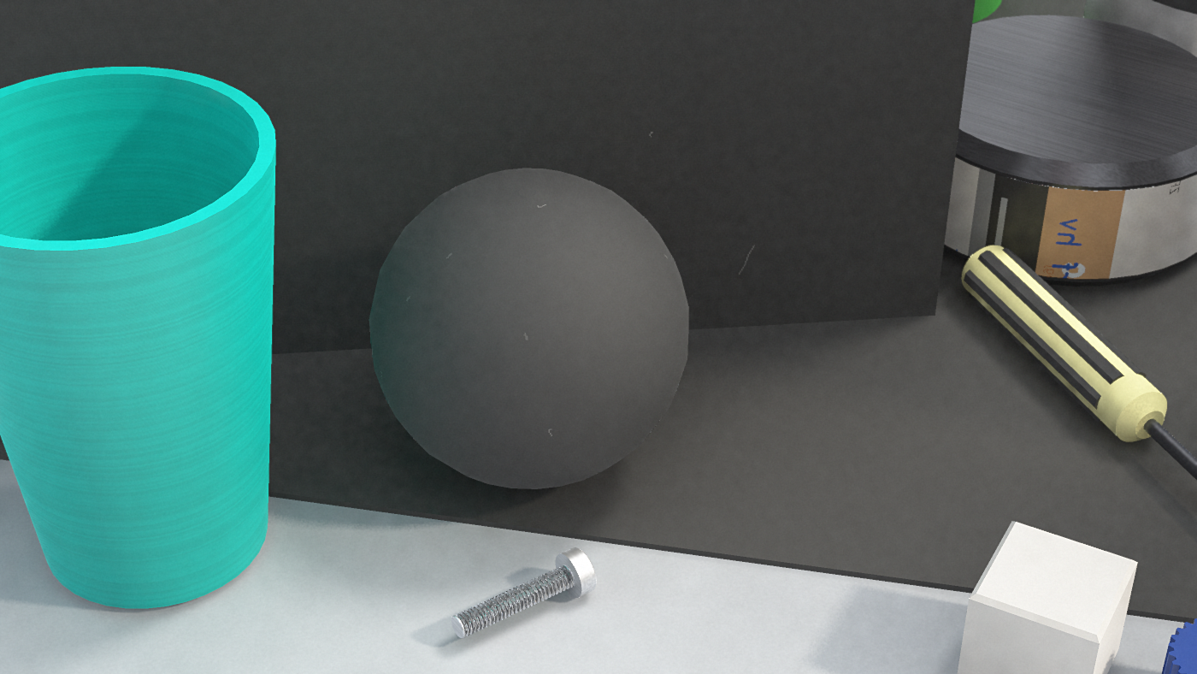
Farther one, the block @ [1046, 607] or the screwdriver @ [1070, 349]? Answer in JSON.
Answer: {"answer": "screwdriver"}
At what distance from the camera does the cup @ [138, 327] appear, in centimetres? Answer in JSON.
Answer: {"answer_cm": 35.0}
What distance separates the bolt @ [531, 593] from the camera, in centimetres? Answer in JSON.
Answer: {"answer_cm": 39.5}
The point at [1104, 216] closer than 100 centimetres to the lens? Answer in JSON.
Answer: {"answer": true}
camera to the point at [699, 573] distance pls
[centimetres] Answer in JSON.
Answer: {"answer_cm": 40.9}
